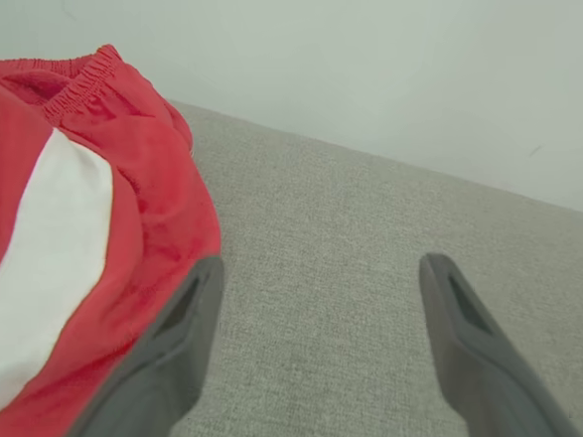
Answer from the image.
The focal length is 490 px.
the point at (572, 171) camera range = 604 mm
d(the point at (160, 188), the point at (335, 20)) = 384 mm
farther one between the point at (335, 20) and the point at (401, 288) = the point at (335, 20)
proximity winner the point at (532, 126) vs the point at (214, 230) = the point at (214, 230)
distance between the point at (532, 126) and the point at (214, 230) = 480 mm
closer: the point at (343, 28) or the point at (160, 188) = the point at (160, 188)
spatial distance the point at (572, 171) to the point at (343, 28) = 344 mm
